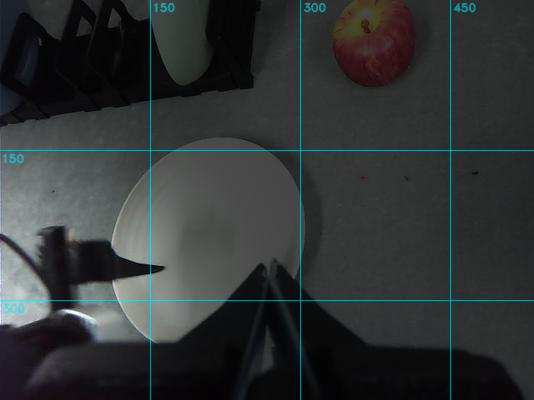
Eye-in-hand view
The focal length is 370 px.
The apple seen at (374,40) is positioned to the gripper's right.
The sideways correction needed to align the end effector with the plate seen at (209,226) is 64 mm to the left.
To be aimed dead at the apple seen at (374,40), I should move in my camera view up.
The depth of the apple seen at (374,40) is 312 mm.
